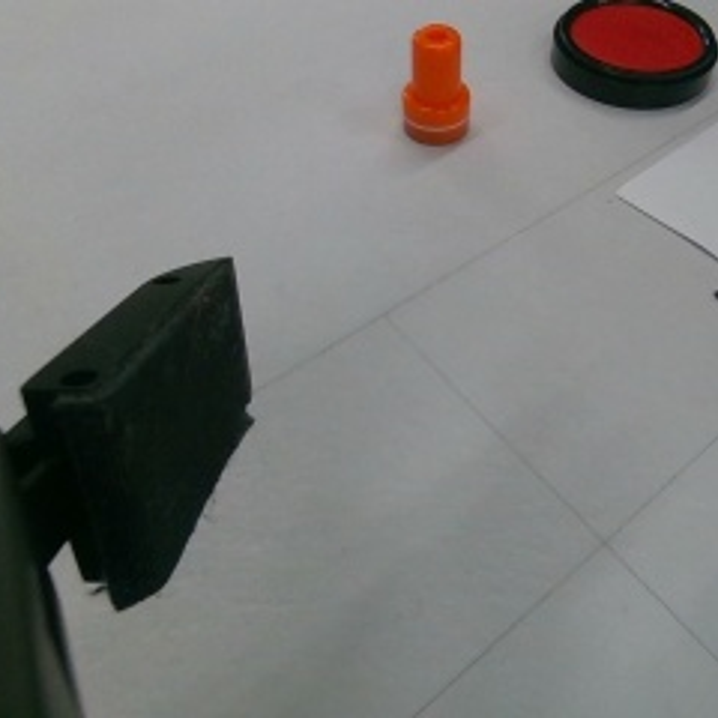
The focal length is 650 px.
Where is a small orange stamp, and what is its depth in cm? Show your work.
Position in the image: (435, 85)
Edge pixels: (408, 83), (465, 83)
Apparent size = 465 − 408 = 57 px
Actual size ≈ 2.1 cm
Distance = focal length × actual size ÷ apparent size = 650 × 2.1 ÷ 57 = 23.9 cm
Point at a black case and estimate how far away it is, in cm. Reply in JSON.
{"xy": [635, 46], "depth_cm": 26.7}
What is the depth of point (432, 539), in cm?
15.8
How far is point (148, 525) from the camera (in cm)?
7.5
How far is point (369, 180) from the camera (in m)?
0.23
